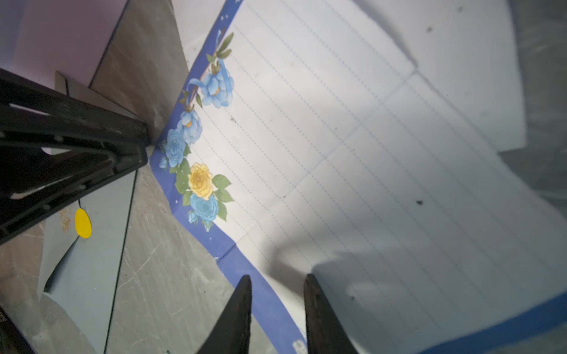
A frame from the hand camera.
image from the wrist: is it up or down to get on the paper located at x=347, y=182
Return JSON.
Answer:
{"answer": "up"}
Estimate the distance from the fingertips to the yellow sticker located at x=83, y=227. [cm] Return JSON.
Answer:
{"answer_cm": 19.0}
Give the horizontal offset in the image from the fingertips to the paper located at x=347, y=182. [cm] Return JSON. Use signs: + is right.
Answer:
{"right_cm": 2.9}
Checking: how far is the paper located at x=347, y=182 from my camera right now? [cm] Return JSON.
Answer:
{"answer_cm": 8.6}
